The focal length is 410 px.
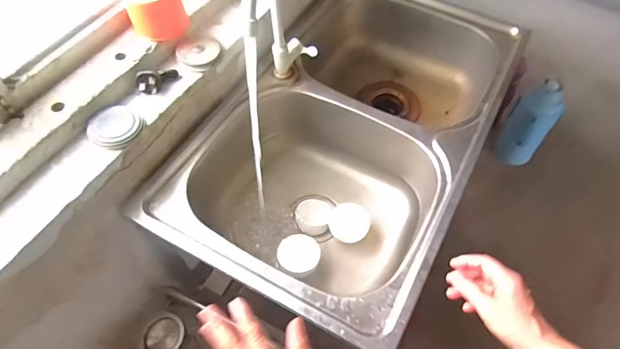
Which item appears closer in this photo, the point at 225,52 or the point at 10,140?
the point at 10,140

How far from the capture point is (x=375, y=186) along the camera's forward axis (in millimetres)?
860

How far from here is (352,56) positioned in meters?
1.097

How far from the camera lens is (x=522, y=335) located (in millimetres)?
416

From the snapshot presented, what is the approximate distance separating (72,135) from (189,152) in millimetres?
184

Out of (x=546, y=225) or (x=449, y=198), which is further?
(x=546, y=225)

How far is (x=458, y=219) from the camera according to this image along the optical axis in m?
1.710

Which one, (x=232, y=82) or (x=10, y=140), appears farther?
(x=232, y=82)

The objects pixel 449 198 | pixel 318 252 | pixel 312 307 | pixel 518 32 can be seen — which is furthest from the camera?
pixel 518 32

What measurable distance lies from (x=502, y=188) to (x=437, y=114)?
0.820 meters

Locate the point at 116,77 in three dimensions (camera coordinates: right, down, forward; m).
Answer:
(-0.312, -0.158, 0.698)

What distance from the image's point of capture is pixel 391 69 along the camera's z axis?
3.585 ft

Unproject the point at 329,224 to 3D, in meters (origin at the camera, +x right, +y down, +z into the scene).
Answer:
(0.041, 0.099, 0.806)

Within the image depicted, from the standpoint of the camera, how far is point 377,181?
861mm

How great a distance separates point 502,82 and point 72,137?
0.786 metres

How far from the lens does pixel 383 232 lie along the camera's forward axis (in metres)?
0.813

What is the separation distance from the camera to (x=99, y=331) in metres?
0.757

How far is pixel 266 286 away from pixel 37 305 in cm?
34.3

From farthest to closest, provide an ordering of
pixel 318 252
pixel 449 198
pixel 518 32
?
1. pixel 518 32
2. pixel 318 252
3. pixel 449 198

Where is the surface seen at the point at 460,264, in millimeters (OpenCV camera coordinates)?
(192, 115, 509)

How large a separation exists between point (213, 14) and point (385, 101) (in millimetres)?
471

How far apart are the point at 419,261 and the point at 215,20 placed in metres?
0.582

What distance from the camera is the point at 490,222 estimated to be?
1689 mm
